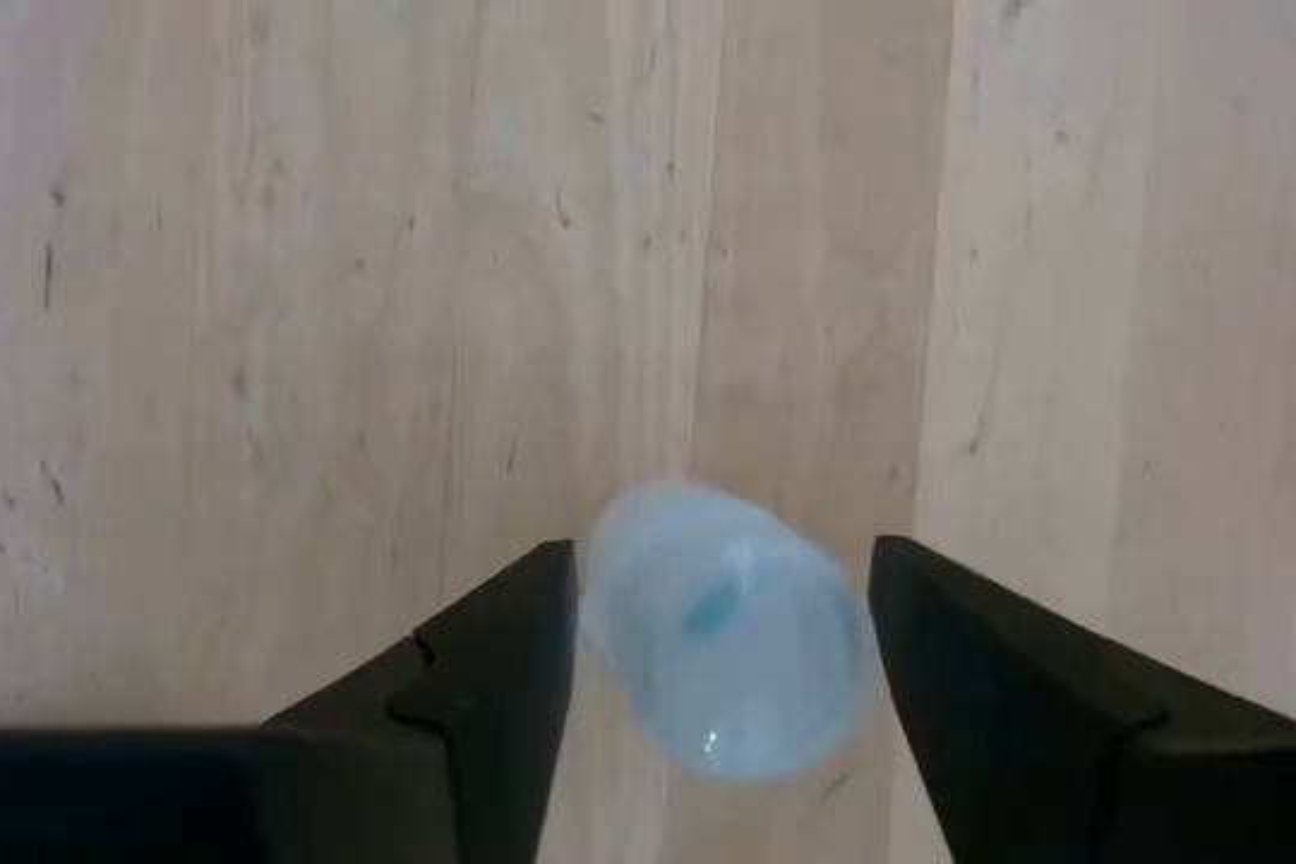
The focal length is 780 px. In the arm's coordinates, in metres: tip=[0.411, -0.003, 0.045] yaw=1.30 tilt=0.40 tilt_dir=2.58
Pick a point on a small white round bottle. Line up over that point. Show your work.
Small white round bottle: at (726, 627)
Going straight down, the gripper lands at: (722, 572)
Offset right in the picture ≈ 0.000 m
Offset up in the picture ≈ -0.007 m
Picture right, in the arm's axes = (cos(yaw), sin(yaw)) = (cos(1.30), sin(1.30)) = (0.267, 0.964)
Picture up, in the arm's axes = (-sin(yaw), cos(yaw)) = (-0.964, 0.267)
Move = offset right × picture right + offset up × picture up = 0.000 × (0.267, 0.964) + (-0.007) × (-0.964, 0.267) = (0.007, -0.002) m
Target = tip + move = (0.411, -0.003) + (0.007, -0.002) = (0.418, -0.005) m
Distance to move = √(0.007² + (-0.002)²) = 0.007 m
Lined up before moving (within 0.02 m)? 0.007 < 0.02, so yes
